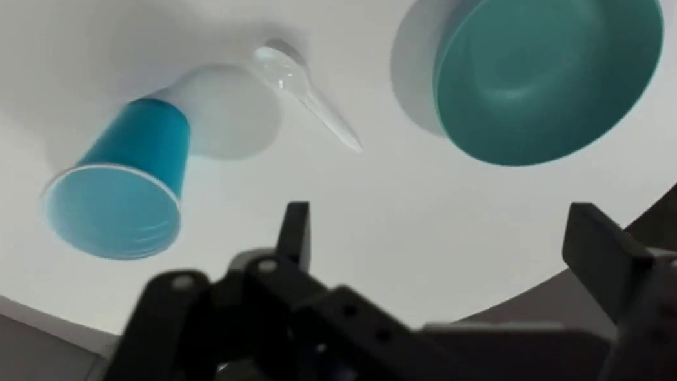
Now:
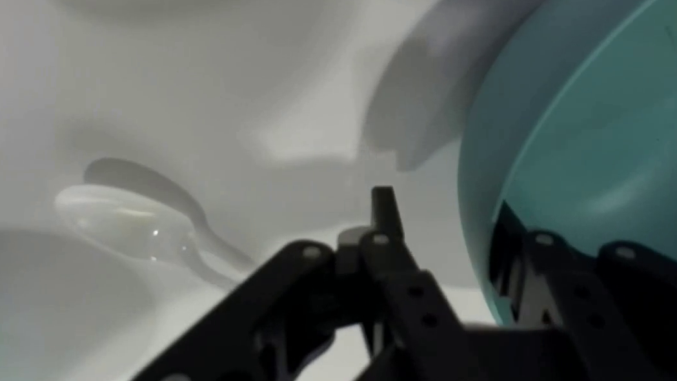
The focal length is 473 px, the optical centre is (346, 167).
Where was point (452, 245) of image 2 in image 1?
[428, 110]
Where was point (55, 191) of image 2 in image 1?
[254, 48]
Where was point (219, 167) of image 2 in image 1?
[320, 48]
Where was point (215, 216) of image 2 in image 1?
[315, 73]
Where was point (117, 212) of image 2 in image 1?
[276, 62]
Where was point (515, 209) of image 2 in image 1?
[461, 93]
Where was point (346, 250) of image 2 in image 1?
on the gripper
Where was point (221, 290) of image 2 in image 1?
[311, 113]
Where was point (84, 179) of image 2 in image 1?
[265, 45]
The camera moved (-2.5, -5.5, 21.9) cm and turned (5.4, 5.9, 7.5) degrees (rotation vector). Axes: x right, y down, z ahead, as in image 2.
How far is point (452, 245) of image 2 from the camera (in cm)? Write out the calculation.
In image 1: (428, 110)
Lens distortion: small
With the camera's turn undone = (428, 110) rotated by (-5.4, -5.9, -7.5) degrees = (373, 148)
Disparity in y = 148 − 245 = -97 px
Pixels from centre = 148 − 167 = -19 px
Depth = (focal length × move down − pixels from centre × move ahead) ÷ disparity = (473 × (-5.5) − (-19) × 21.9) ÷ (-97) = (-2601.5 − (-416.1)) ÷ (-97) = -2185.4 ÷ (-97) = 22.5 cm
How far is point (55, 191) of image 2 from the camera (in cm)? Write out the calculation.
In image 1: (254, 48)
Lens distortion: small
With the camera's turn undone = (254, 48) rotated by (-5.4, -5.9, -7.5) degrees = (192, 108)
Disparity in x = 192 − 55 = 137 px
Pixels from centre = 192 − 346 = -154 px
Depth = (focal length × move right − pixels from centre × move ahead) ÷ disparity = (473 × (-2.5) − (-154) × 21.9) ÷ 137 = (-1182.5 − (-3372.6)) ÷ 137 = 2190.1 ÷ 137 = 16.0 cm
